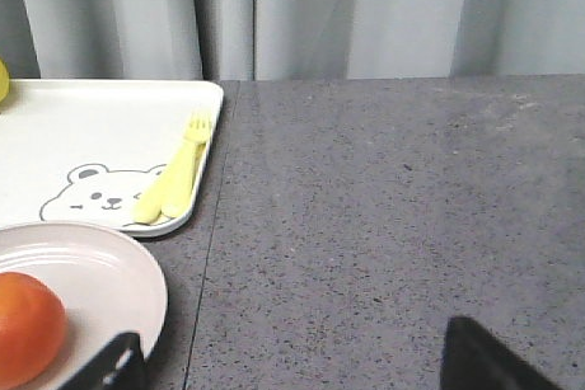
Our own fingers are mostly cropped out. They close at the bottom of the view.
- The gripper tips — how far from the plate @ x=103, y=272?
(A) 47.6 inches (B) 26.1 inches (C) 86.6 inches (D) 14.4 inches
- (D) 14.4 inches
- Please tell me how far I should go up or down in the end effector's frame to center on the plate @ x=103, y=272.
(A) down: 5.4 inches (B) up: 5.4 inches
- (A) down: 5.4 inches
